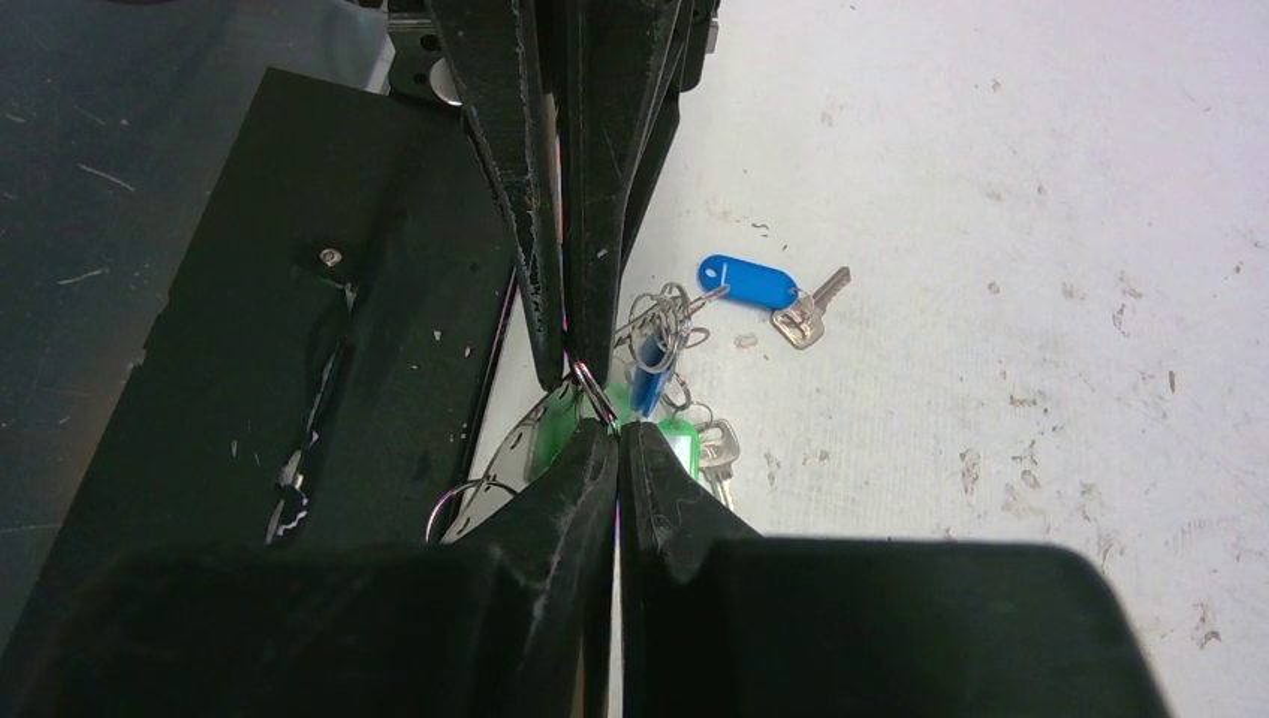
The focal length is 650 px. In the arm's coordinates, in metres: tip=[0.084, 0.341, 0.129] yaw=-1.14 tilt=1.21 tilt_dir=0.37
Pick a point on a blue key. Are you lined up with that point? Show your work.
Blue key: at (753, 281)
Spot straight below the gripper: (568, 502)
Gap right in the image ≈ 0.085 m
Gap up in the image ≈ 0.105 m
Image right, in the arm's axes = (cos(yaw), sin(yaw)) = (cos(-1.14), sin(-1.14)) = (0.418, -0.909)
Image up, in the arm's axes = (-sin(yaw), cos(yaw)) = (0.909, 0.418)
Move = gap right · image right + gap up · image up = 0.085 · (0.418, -0.909) + 0.105 · (0.909, 0.418) = (0.131, -0.033) m
New position = tip + move = (0.084, 0.341) + (0.131, -0.033) = (0.215, 0.308) m
Length of the move = √(0.131² + (-0.033)²) = 0.135 m
Lined up (within 0.02 m)? 0.135 ≥ 0.02, so no
